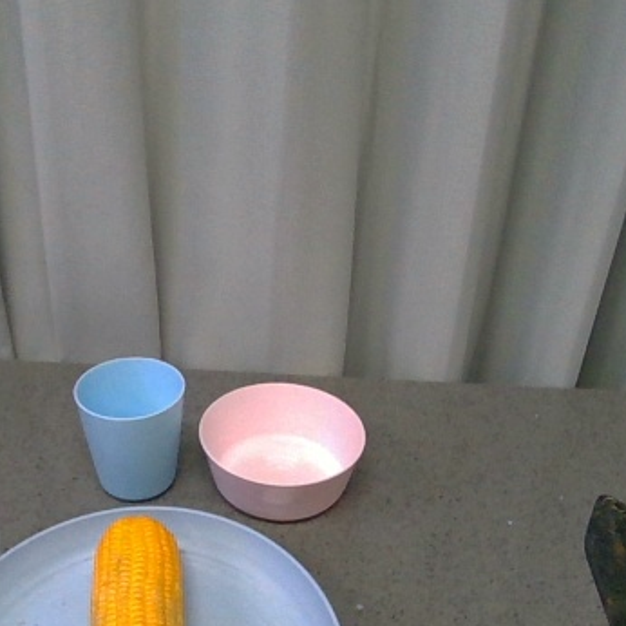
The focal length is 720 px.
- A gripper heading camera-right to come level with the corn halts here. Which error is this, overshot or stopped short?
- overshot
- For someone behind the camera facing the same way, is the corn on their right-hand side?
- no
